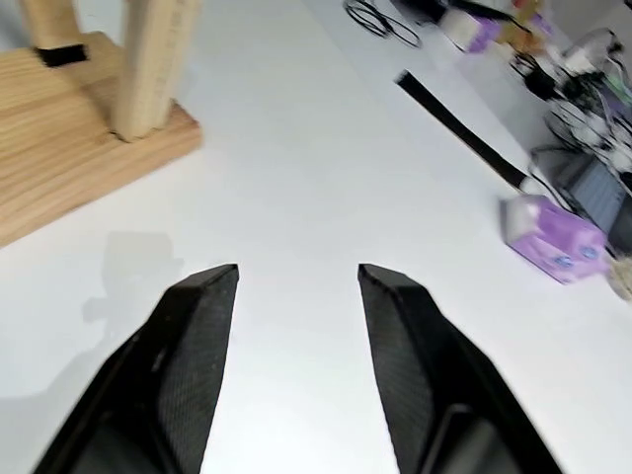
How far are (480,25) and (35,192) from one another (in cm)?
81.5

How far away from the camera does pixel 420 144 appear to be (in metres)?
0.43

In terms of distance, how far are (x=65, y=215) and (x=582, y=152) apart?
92.2 centimetres

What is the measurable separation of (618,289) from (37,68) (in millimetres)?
763

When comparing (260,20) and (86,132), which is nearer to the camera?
(86,132)

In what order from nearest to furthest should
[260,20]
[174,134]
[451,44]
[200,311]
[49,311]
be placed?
[200,311] < [49,311] < [174,134] < [260,20] < [451,44]

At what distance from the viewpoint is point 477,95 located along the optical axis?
57.7cm

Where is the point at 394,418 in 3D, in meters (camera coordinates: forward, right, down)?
(0.074, 0.021, 0.040)

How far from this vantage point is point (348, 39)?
480mm

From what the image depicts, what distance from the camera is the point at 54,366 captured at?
17.9 cm

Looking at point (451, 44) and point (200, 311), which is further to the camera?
point (451, 44)

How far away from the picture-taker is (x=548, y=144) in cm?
61.1

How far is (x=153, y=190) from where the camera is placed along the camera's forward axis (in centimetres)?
25.0

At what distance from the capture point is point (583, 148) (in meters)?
0.67

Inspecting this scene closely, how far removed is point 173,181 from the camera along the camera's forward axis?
26.1 centimetres

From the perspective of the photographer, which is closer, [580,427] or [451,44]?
[580,427]

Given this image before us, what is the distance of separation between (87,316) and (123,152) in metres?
0.12

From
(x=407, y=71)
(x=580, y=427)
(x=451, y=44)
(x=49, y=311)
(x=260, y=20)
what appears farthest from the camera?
(x=451, y=44)

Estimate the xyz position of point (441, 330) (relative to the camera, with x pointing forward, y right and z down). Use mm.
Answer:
(65, 29, 17)

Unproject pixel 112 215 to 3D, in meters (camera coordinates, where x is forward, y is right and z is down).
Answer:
(0.228, -0.149, -0.029)

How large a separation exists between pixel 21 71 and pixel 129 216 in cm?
13.8

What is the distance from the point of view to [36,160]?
0.20 m
